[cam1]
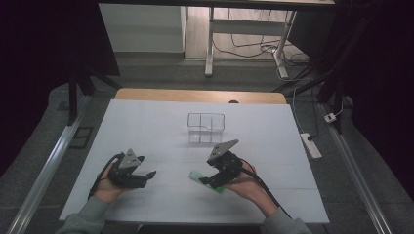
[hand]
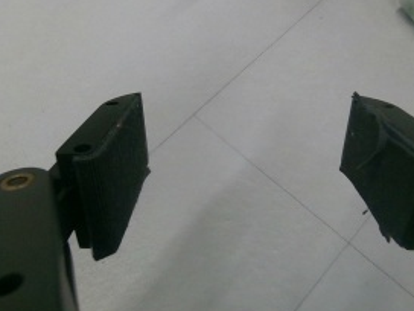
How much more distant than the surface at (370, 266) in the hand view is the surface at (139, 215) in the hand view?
0.022 m
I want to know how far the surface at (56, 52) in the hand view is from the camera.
0.200 m
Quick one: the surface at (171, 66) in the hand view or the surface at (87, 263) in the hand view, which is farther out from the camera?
the surface at (171, 66) in the hand view
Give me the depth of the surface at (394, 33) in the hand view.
0.174 m
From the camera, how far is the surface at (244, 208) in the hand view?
0.145 m
